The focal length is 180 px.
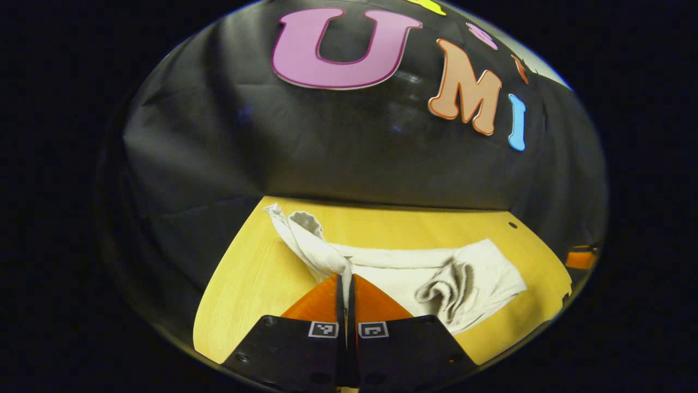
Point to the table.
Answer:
[246, 289]

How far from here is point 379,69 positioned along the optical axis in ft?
0.91

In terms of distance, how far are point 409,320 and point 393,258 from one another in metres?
0.24

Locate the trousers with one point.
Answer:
(310,240)

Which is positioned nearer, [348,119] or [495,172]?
[348,119]

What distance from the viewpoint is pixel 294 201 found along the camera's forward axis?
1.632 feet

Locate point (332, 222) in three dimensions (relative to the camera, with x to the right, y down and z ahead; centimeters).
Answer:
(-4.2, 6.7, 43.7)

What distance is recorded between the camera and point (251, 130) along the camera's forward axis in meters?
0.34

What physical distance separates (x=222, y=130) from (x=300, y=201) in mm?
319

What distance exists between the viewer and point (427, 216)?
0.50 meters

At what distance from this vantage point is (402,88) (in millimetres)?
309

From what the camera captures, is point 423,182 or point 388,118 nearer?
point 388,118

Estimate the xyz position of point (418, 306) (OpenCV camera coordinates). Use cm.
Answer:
(10.5, 18.5, 20.2)

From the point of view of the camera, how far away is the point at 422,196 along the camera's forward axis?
1.642 feet

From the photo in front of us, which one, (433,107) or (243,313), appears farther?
(433,107)

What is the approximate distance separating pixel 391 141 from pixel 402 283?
349mm

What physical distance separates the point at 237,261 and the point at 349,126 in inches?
15.96

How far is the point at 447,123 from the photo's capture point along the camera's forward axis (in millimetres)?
365

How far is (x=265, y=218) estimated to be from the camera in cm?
40.8
